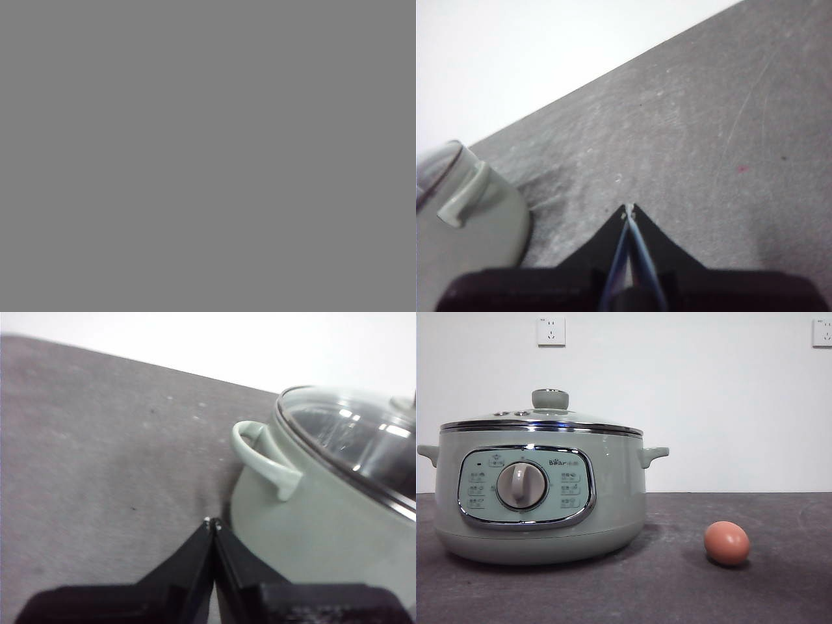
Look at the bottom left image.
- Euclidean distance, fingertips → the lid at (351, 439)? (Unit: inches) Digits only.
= 10.3
